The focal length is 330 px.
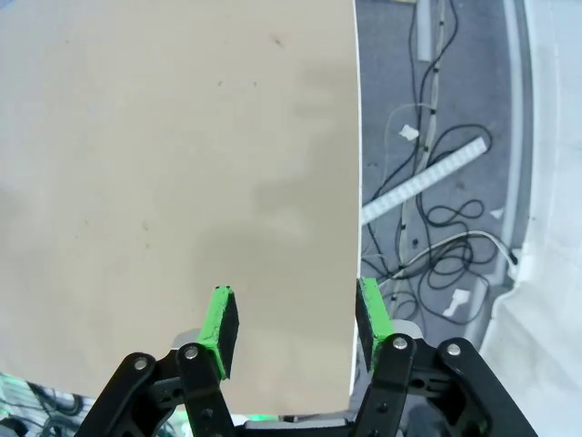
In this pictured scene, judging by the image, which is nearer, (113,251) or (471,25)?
(113,251)

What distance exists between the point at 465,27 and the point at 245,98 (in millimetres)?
1100

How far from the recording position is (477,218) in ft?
3.522

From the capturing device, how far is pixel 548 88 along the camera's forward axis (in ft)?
2.798

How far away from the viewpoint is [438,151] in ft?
3.407

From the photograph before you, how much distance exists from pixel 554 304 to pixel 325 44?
1.215 metres

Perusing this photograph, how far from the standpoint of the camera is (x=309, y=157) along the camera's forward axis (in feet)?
0.966

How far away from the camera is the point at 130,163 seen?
0.298 metres

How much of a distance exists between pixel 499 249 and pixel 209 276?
46.40 inches

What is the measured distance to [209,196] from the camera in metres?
0.296

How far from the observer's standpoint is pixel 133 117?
0.936ft

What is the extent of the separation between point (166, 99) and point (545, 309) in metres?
1.340

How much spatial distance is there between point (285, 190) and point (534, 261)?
1.206 metres

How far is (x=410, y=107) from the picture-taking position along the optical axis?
1.019 meters

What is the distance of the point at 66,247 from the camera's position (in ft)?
1.104

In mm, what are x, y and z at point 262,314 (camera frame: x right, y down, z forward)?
(-23, 84, 317)

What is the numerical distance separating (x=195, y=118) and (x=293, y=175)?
0.336 feet

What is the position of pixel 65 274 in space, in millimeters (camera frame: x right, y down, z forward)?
(-274, 57, 348)

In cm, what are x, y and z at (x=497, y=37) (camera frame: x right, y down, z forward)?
(78.3, -70.6, 90.0)

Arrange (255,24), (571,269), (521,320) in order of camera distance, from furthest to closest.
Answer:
(521,320), (571,269), (255,24)

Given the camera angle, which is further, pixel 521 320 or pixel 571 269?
pixel 521 320

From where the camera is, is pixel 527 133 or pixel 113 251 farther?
pixel 527 133

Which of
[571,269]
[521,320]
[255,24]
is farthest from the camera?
[521,320]
